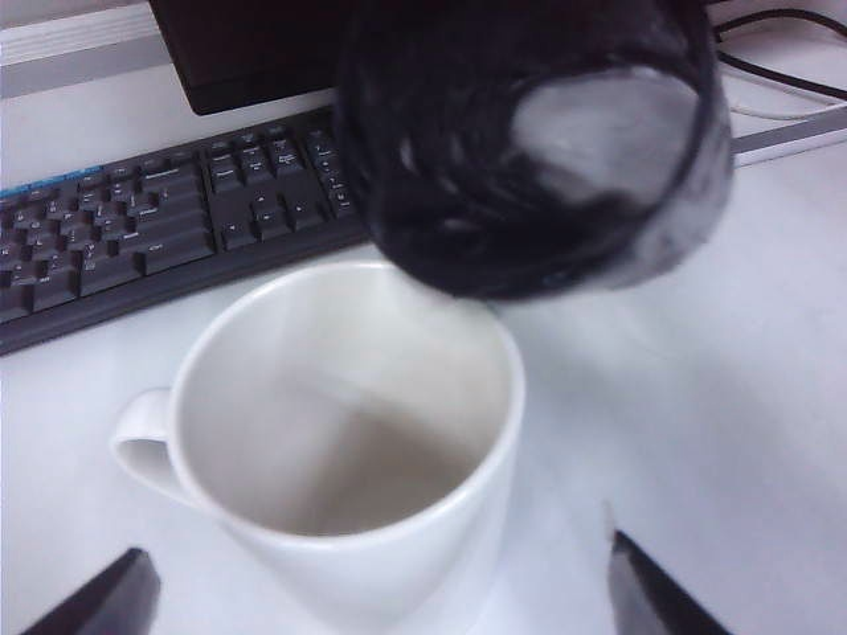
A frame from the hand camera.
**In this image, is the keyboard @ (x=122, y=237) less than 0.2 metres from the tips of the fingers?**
no

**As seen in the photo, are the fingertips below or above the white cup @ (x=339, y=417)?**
below

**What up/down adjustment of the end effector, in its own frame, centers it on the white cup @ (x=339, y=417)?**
down by 0.054 metres

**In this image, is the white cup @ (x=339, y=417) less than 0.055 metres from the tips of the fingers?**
no

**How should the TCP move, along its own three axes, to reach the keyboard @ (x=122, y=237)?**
left by 0.170 metres / down by 0.046 metres / forward by 0.254 metres

